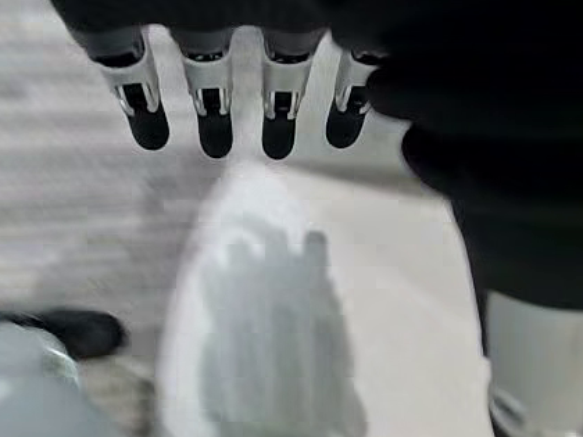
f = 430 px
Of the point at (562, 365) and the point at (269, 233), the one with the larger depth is the point at (269, 233).
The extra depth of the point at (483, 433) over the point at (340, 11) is 198 mm.
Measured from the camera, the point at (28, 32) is 643 mm away.
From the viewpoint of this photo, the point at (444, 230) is 273 mm away.
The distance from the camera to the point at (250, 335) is 259 mm.
